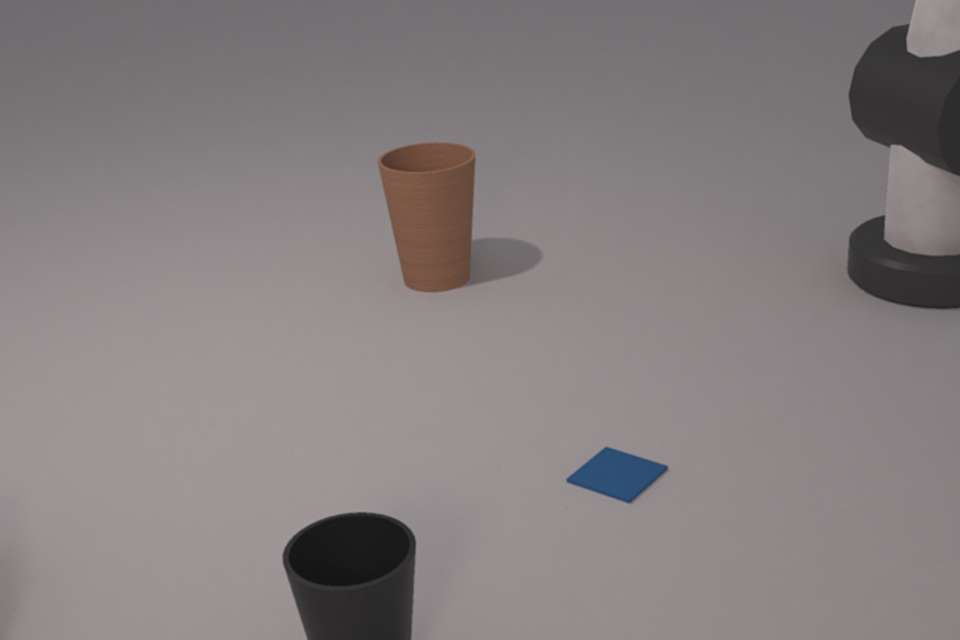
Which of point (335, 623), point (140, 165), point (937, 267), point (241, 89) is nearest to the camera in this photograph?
point (335, 623)

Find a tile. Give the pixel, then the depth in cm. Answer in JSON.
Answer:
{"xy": [617, 474], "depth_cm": 81.7}

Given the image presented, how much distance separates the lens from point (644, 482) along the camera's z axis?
2.647 feet

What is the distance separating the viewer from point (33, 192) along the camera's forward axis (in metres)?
1.414

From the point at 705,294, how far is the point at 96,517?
0.509m

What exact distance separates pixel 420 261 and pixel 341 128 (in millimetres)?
520

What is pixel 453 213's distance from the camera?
1.068m

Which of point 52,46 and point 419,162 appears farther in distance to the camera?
point 52,46

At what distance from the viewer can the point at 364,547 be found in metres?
0.666

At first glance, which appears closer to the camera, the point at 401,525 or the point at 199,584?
the point at 401,525

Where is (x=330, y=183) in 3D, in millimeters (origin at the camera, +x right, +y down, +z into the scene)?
(-158, -144, 1377)

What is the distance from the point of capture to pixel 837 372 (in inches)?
36.44

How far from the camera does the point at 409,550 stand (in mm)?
630

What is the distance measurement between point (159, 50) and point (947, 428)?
1489 mm

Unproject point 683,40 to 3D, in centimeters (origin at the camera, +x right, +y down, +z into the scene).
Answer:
(28.8, -39.5, 184.7)

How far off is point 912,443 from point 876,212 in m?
0.417

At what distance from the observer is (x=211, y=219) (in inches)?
51.16

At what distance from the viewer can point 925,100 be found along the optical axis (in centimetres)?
95.0
